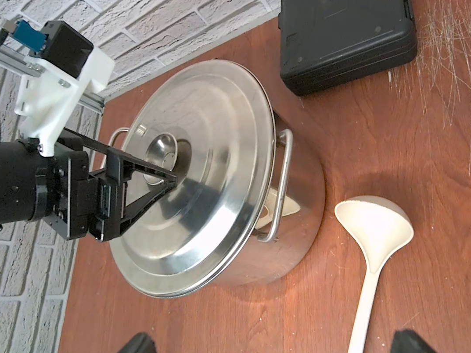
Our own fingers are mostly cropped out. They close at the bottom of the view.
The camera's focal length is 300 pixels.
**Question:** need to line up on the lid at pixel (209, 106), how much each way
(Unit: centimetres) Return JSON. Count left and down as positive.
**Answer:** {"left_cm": 7.8, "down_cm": -1.0}

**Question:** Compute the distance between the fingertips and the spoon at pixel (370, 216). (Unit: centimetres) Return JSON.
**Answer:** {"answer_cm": 26.4}

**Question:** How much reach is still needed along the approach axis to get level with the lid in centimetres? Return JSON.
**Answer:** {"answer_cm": 27.1}

